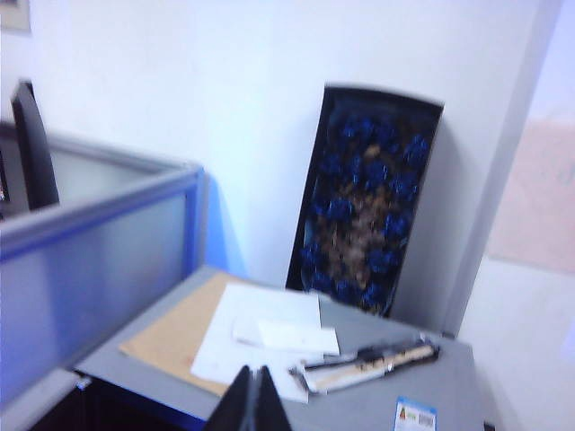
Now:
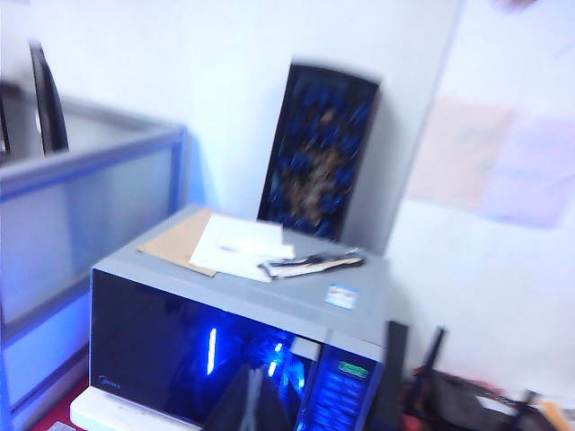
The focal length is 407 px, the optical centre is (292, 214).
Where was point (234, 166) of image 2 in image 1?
[258, 211]
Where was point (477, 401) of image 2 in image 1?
out of view
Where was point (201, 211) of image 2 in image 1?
[216, 277]
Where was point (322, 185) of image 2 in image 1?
[369, 236]
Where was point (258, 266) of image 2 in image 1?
[289, 371]
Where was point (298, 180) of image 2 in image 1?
[338, 230]
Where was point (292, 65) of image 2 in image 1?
[327, 88]
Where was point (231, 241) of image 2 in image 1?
[252, 328]
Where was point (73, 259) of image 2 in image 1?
[57, 342]
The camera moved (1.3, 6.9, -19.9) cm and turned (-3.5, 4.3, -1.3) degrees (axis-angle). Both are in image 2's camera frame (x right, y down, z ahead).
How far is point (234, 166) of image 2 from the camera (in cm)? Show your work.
Match in image 1: (258, 211)
Lens distortion: small
With the camera's turn undone = (258, 211) rotated by (3.5, -4.3, 1.3) degrees = (227, 185)
Disparity in y = 185 - 166 = 19 px
Pixels from centre = 185 - 214 = -29 px
Depth = (focal length · move down - pixels from centre · move ahead) / disparity = (407 · 6.9 - (-29) · (-19.9)) / 19 = (2808.3 - 577.1) / 19 = 2231.2 / 19 = 117.4 cm
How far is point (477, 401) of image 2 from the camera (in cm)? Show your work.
Match in image 1: out of view, so can't triangulate
Depth by eye ≈ 77.0 cm
